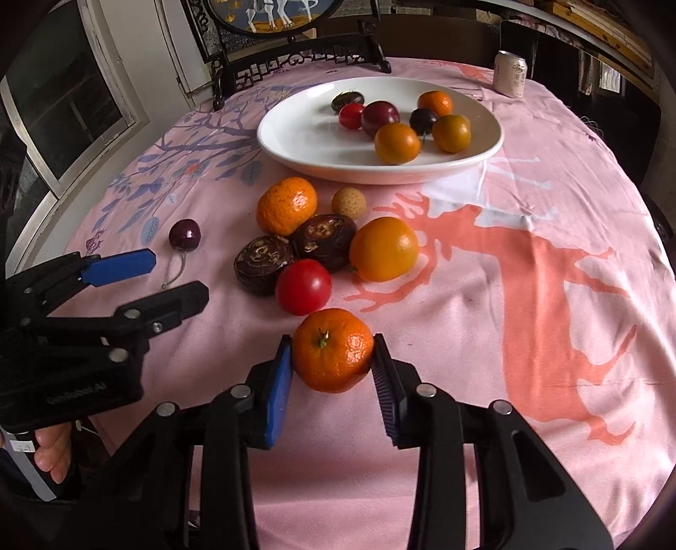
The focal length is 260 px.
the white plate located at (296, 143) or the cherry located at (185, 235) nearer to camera The cherry.
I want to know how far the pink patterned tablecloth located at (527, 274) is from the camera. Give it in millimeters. ~136mm.
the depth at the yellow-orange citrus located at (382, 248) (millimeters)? ~136mm.
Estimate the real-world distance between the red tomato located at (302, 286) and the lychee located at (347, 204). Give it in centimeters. ~7.0cm.
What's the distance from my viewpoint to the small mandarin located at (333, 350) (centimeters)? ~10.1cm.
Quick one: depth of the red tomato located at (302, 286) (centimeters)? ~13.4cm.
